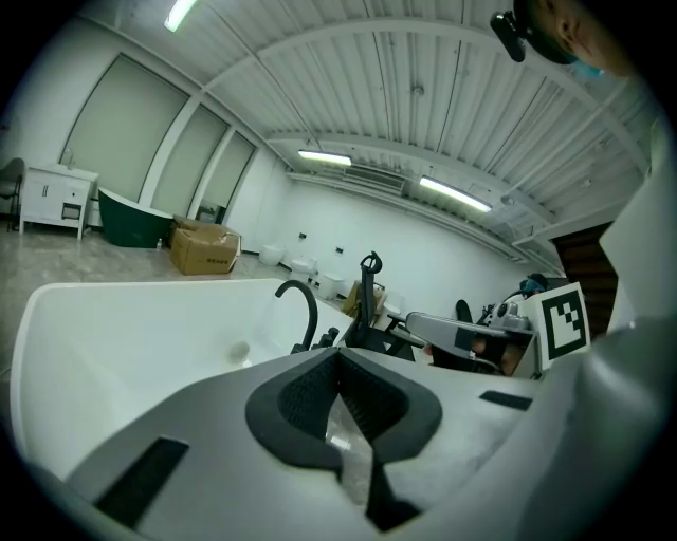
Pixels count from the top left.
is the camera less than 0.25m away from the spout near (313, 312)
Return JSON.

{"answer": false}

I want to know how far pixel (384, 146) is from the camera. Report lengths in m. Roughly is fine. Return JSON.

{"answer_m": 2.1}

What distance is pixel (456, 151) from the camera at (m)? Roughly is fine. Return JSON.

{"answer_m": 1.6}

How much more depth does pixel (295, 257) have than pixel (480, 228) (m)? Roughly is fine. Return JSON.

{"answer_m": 1.5}

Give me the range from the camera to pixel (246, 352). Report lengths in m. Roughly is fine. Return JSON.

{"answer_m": 0.9}

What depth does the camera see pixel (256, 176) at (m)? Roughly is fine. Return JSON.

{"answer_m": 3.4}

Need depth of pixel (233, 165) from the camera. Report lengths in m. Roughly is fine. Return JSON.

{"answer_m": 2.8}

